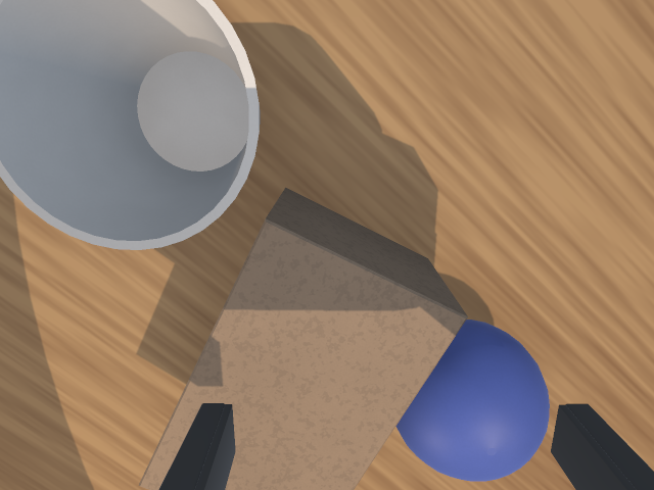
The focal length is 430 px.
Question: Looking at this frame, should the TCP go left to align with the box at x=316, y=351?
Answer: Yes.

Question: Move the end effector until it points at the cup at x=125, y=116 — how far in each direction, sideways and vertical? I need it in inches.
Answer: left 4, up 4

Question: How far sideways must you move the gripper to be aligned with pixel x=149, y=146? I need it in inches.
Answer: left 4

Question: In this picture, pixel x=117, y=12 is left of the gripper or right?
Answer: left

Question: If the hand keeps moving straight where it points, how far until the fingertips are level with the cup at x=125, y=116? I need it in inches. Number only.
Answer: 3

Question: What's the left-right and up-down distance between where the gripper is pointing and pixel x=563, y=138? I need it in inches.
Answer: right 4, up 3

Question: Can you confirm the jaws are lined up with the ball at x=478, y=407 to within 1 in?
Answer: No.

